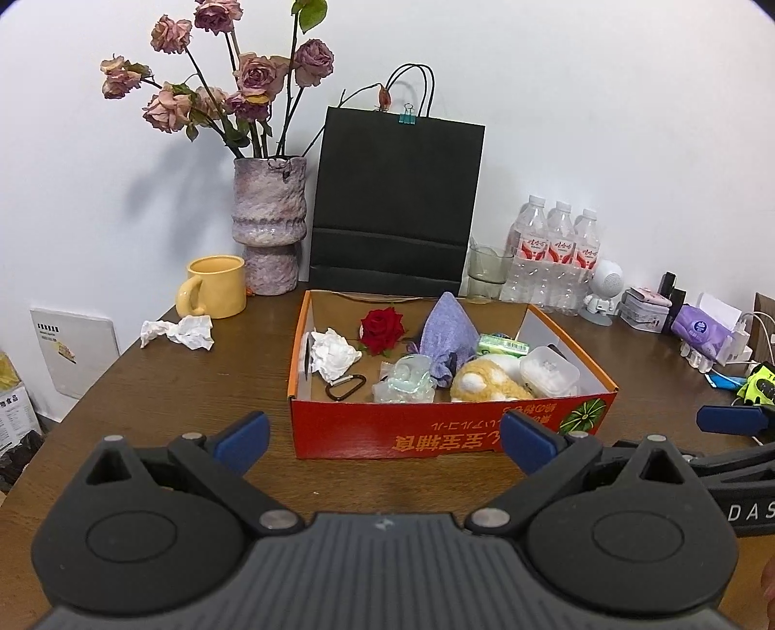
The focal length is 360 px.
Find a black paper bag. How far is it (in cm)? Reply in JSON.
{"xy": [396, 199], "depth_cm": 54.9}
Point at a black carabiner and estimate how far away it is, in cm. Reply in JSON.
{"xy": [344, 386], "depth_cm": 40.9}
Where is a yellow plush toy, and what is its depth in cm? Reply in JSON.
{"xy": [485, 385], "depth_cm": 34.8}
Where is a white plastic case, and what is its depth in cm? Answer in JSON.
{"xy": [550, 370], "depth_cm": 33.0}
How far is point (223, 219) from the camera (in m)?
0.666
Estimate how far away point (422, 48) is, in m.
0.519
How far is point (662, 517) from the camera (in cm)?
4.7
